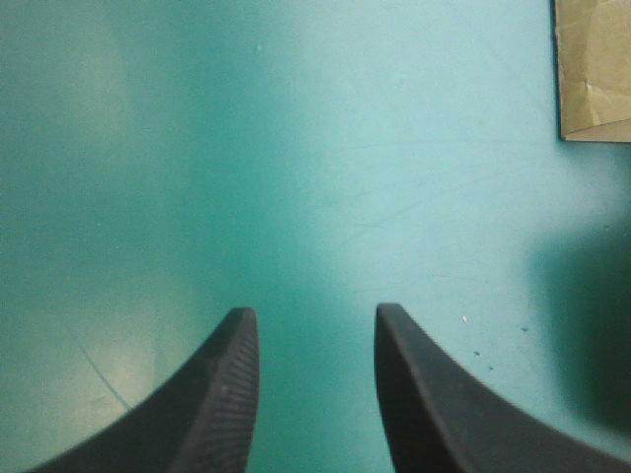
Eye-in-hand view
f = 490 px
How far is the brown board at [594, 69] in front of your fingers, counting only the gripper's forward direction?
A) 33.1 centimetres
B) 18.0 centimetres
B) 18.0 centimetres
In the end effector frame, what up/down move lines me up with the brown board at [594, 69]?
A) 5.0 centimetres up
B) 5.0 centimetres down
A) 5.0 centimetres up
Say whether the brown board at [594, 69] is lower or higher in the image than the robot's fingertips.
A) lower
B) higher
B) higher
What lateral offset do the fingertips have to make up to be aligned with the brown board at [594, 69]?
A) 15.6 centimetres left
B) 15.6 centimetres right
B) 15.6 centimetres right
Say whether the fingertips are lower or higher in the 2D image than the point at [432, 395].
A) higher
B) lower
A) higher
